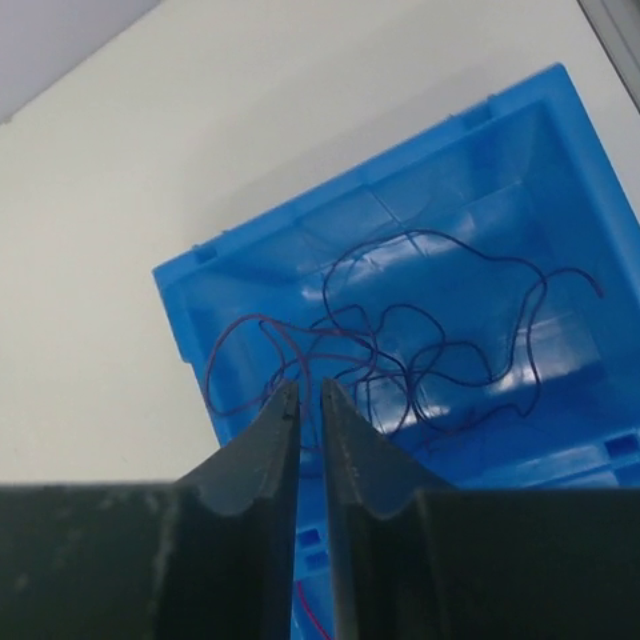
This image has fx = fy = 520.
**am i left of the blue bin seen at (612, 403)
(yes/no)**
yes

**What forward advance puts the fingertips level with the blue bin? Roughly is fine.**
Something like 5 centimetres.

